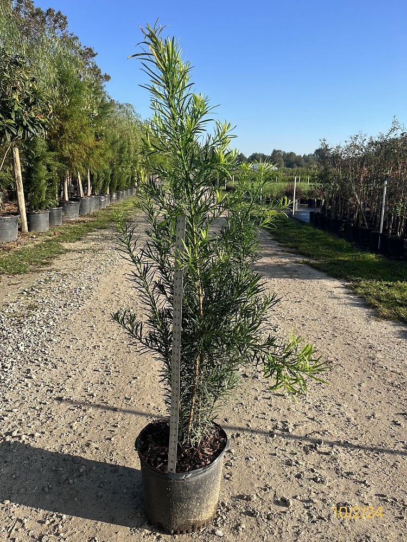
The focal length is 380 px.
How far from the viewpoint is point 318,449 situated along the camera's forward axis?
2971 mm

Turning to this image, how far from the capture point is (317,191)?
19.9 meters

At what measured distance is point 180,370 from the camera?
2.21 m

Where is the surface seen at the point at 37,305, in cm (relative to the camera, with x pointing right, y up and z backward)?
(-248, -52, -573)

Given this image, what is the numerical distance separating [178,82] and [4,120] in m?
6.72

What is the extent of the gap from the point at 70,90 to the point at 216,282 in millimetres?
12879

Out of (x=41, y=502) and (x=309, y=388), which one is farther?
(x=309, y=388)

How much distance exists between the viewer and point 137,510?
238 centimetres

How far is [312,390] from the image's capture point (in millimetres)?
3854

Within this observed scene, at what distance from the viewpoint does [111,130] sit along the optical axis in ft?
64.2

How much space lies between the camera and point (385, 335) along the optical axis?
5070 millimetres

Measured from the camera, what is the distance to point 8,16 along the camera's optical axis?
32.5 ft

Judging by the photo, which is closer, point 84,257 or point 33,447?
point 33,447

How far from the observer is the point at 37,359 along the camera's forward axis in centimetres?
423

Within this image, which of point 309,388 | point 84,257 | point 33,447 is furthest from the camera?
point 84,257

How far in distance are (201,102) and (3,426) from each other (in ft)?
9.66

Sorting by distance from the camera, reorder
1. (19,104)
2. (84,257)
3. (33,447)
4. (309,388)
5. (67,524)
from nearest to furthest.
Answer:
(67,524)
(33,447)
(309,388)
(19,104)
(84,257)

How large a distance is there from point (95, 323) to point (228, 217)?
12.2 feet

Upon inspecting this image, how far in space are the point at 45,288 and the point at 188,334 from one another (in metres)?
5.19

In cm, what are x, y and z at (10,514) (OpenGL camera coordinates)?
(-118, -148, -234)

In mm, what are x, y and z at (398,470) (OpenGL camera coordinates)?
(1394, -1425, -2750)

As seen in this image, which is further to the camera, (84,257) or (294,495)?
(84,257)

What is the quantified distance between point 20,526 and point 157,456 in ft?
2.95
